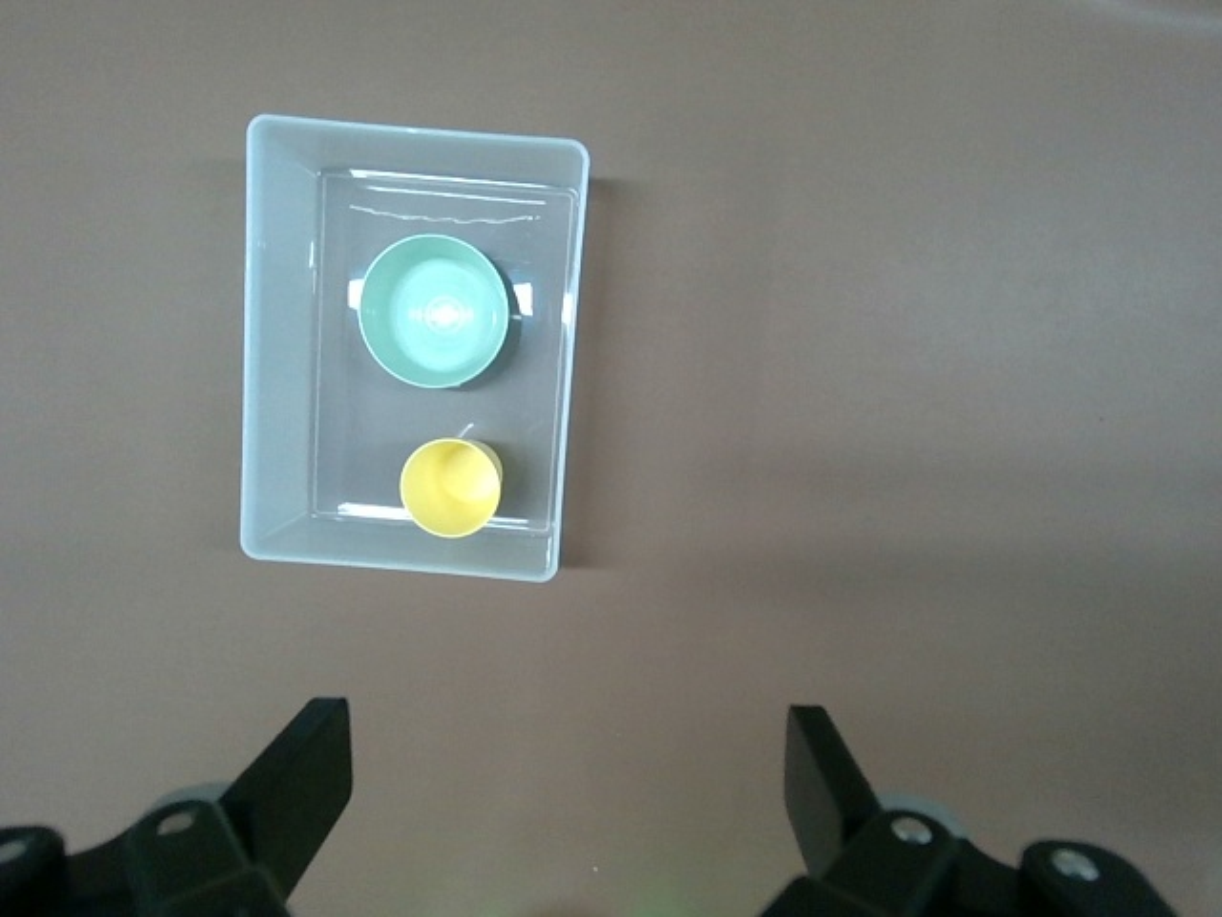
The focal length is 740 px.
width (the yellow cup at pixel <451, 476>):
8 centimeters.
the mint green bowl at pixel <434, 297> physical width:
12 centimeters.
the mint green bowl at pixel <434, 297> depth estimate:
63 centimeters.
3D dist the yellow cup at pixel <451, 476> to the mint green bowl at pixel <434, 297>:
16 centimeters.
